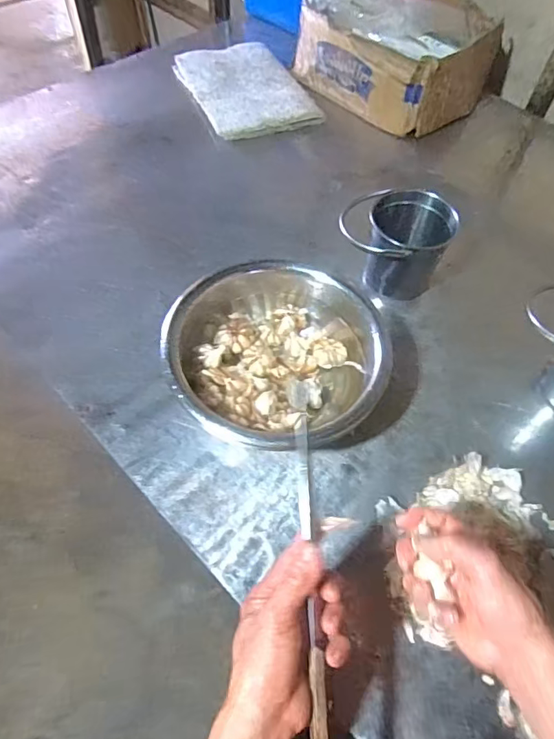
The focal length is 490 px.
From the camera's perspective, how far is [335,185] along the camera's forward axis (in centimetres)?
117.1

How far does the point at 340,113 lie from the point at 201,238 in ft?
1.594

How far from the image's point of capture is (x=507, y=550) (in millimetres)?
590

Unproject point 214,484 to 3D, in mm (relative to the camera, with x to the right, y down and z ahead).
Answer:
(-81, 148, 638)

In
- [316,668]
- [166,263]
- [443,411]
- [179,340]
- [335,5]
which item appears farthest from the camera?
[335,5]

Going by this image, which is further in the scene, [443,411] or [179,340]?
[443,411]

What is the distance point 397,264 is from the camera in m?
0.783

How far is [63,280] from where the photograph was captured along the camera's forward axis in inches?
31.70

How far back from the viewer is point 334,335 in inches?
28.87

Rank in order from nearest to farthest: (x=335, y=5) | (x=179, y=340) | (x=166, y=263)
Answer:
(x=179, y=340), (x=166, y=263), (x=335, y=5)

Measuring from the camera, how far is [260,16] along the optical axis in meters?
1.313

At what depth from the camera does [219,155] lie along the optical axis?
103.5cm

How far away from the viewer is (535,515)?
2.073 feet

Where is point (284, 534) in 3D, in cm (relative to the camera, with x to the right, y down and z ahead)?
(0.9, 20.3, 61.1)

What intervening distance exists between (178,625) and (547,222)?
126.4 cm

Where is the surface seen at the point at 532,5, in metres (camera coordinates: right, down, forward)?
(0.576, -0.821, 1.092)

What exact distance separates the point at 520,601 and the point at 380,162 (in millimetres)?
976

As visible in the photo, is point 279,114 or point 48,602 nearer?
point 279,114

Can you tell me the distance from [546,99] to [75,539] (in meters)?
1.603

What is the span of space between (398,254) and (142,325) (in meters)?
0.403

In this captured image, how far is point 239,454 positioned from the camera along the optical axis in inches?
26.00

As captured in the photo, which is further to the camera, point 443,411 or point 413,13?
point 413,13

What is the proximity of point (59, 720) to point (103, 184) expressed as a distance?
1174 millimetres
